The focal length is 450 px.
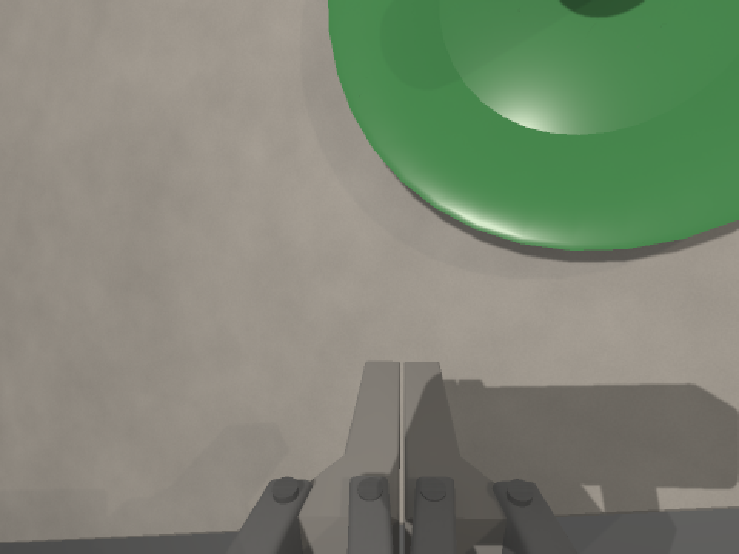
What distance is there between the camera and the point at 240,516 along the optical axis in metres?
0.232

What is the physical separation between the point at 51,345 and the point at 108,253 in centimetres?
7.1

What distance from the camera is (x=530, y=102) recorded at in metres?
0.168

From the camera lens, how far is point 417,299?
19.3 cm

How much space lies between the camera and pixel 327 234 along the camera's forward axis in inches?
8.13

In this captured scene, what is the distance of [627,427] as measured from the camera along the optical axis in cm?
16.6

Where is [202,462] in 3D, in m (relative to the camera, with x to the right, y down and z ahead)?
(-0.086, 0.096, 0.239)

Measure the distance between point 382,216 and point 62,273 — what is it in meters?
0.195

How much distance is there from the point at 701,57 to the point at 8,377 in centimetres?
38.5

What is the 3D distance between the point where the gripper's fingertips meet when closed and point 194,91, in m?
0.187

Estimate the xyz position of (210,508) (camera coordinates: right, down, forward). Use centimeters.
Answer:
(-8.2, 11.9, 23.9)

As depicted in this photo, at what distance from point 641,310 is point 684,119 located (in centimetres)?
6.8

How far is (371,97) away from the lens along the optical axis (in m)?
0.180

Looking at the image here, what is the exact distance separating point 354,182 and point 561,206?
0.287 ft

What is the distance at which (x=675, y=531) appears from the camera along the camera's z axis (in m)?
0.964

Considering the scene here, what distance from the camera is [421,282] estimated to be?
0.192m

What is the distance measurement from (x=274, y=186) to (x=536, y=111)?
119mm

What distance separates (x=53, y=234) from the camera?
0.268 m

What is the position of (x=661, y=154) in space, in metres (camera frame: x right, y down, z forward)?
(0.100, -0.042, 0.149)
